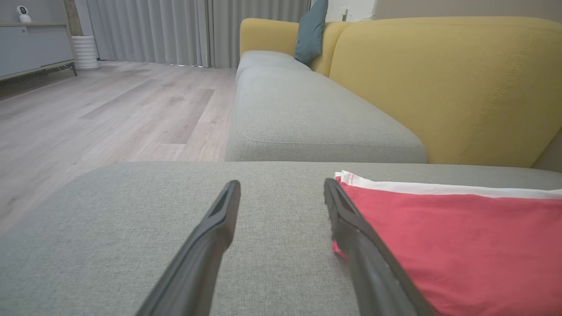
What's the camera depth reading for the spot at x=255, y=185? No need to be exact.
Estimated at 302 mm.

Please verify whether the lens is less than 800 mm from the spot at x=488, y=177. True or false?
true

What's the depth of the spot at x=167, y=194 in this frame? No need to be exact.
It's 272 mm away.

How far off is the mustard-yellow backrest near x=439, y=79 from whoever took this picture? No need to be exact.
The depth is 615 mm.

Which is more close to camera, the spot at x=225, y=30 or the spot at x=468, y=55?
The spot at x=468, y=55, it seems.

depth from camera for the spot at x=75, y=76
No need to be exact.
Its depth is about 2133 mm.

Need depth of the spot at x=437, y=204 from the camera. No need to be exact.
Roughly 256 mm.

